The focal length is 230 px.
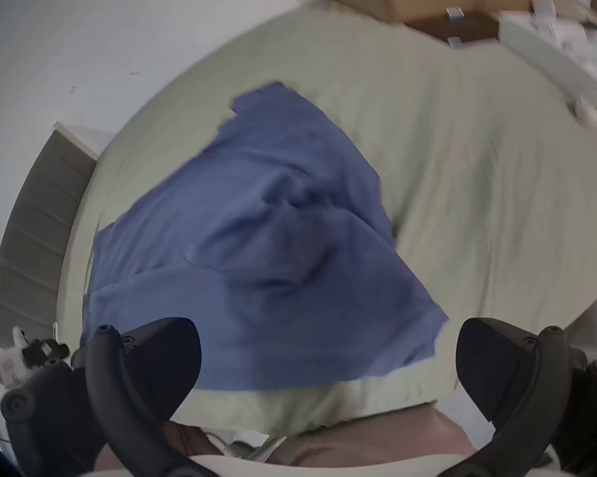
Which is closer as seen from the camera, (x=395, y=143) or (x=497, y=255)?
(x=497, y=255)

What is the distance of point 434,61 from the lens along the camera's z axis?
0.800ft

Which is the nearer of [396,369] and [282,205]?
[396,369]

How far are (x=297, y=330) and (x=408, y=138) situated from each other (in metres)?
0.232

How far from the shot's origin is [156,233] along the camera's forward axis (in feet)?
1.115

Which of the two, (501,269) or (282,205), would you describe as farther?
(282,205)

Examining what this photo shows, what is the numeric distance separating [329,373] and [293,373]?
0.106 feet

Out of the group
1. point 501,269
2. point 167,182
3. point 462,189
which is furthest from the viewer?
point 167,182

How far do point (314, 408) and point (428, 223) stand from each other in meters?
0.199

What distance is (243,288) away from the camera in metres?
0.232

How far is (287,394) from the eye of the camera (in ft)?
0.610

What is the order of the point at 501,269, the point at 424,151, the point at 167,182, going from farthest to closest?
the point at 167,182
the point at 424,151
the point at 501,269

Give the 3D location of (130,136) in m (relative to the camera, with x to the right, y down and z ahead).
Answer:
(-0.678, -0.372, 0.699)

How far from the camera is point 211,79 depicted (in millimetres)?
535

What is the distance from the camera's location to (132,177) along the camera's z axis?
1.634ft

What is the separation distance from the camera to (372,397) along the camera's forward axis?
0.160 metres

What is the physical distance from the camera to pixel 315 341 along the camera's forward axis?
0.187m

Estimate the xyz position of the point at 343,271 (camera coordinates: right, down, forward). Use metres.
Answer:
(0.039, 0.029, 0.198)

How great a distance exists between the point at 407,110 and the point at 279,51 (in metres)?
0.409

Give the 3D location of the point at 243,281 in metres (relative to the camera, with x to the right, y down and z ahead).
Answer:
(-0.057, 0.045, 0.233)

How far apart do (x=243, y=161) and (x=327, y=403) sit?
0.294 metres

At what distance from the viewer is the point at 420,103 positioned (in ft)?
0.756

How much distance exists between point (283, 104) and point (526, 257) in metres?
0.370
